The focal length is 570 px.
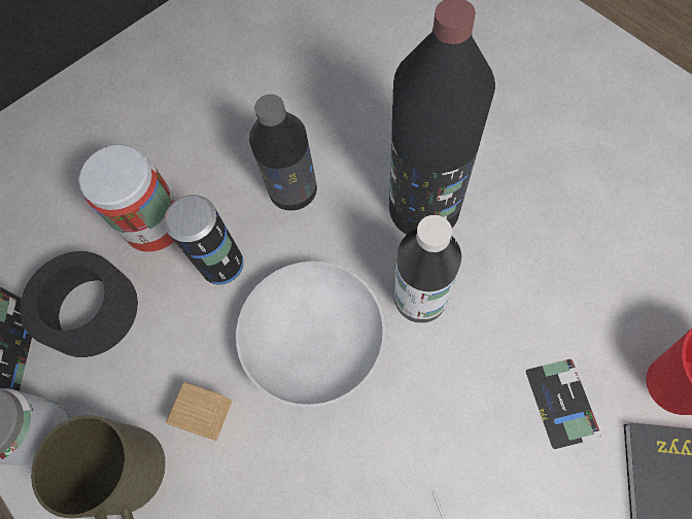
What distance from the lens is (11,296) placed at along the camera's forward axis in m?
0.634

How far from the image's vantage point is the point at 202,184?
0.739 metres

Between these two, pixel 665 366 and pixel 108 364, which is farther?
pixel 108 364

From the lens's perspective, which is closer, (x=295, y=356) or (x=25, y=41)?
(x=295, y=356)

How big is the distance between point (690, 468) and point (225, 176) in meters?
0.618

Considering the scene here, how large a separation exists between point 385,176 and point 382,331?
8.71 inches

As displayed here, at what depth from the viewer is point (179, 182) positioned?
0.742 metres

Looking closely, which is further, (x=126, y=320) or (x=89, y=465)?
(x=126, y=320)

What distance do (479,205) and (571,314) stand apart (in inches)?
6.66

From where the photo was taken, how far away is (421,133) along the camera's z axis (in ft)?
1.629

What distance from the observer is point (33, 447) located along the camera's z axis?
22.07 inches

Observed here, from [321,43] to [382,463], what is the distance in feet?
1.882

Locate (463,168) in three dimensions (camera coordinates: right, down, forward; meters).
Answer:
(0.115, -0.089, 0.556)

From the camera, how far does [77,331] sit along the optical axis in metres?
0.621

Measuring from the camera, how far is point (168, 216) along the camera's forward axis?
0.571 meters

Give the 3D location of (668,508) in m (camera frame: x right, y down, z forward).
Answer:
(0.315, 0.242, 0.552)

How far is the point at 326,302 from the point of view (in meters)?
0.661
